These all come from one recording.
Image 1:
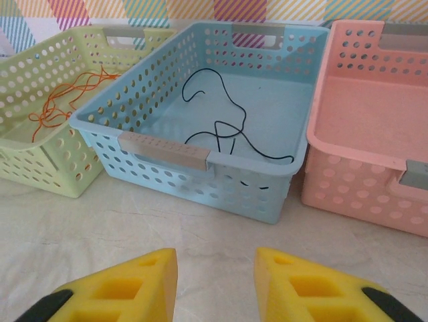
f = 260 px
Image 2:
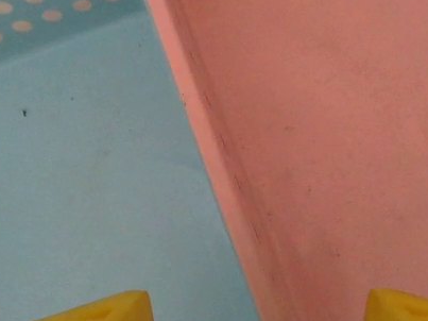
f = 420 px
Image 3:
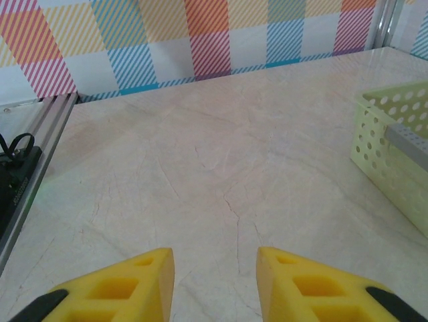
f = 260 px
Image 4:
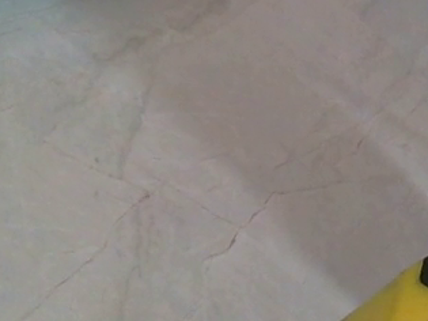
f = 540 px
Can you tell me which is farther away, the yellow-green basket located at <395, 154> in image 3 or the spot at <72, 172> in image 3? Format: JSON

{"answer": "spot at <72, 172> in image 3"}

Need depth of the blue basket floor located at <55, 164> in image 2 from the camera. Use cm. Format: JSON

{"answer_cm": 20.6}

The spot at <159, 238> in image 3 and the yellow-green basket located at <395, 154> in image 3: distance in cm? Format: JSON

{"answer_cm": 23.6}

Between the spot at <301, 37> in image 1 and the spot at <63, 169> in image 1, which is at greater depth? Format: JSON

{"answer": "spot at <301, 37> in image 1"}

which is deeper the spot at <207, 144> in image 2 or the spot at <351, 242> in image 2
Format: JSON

{"answer": "spot at <351, 242> in image 2"}

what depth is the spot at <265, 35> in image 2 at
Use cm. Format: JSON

{"answer_cm": 20.9}

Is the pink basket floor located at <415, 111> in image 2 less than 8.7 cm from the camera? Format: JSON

{"answer": false}

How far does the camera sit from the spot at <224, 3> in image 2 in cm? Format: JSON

{"answer_cm": 21.4}

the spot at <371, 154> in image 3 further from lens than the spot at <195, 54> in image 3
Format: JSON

{"answer": false}

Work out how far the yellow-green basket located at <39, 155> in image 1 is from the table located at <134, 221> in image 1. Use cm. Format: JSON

{"answer_cm": 10.3}

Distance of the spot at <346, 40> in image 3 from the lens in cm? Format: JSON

{"answer_cm": 63.3}

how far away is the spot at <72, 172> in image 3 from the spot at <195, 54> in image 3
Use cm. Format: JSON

{"answer_cm": 36.8}

